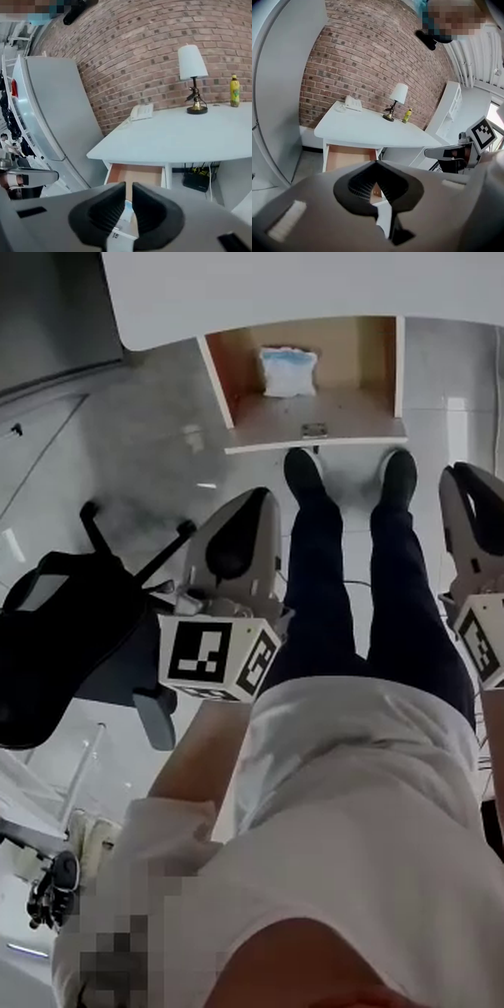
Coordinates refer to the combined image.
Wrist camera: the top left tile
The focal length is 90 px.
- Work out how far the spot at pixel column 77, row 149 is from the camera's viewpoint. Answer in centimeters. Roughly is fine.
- 71 cm
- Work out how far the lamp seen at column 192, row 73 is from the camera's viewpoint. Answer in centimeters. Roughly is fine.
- 37 cm
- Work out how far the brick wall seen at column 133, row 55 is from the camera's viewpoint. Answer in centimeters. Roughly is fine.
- 66 cm
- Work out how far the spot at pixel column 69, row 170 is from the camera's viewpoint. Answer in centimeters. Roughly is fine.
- 60 cm
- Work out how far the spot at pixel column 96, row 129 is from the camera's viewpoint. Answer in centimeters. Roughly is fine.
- 97 cm
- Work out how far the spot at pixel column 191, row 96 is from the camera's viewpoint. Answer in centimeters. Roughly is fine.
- 48 cm
